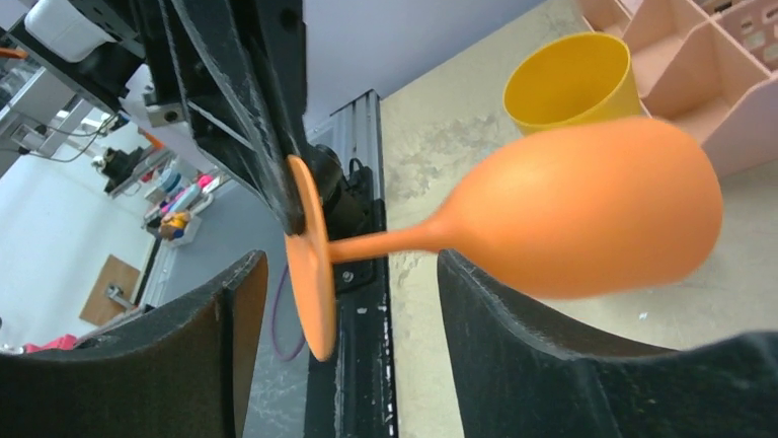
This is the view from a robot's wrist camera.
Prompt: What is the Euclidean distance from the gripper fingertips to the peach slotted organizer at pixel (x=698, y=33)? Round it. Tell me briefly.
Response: roughly 37 centimetres

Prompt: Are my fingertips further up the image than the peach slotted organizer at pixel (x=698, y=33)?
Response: no

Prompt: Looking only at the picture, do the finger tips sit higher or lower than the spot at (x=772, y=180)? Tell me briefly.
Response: In the picture, the finger tips appear lower than the spot at (x=772, y=180).

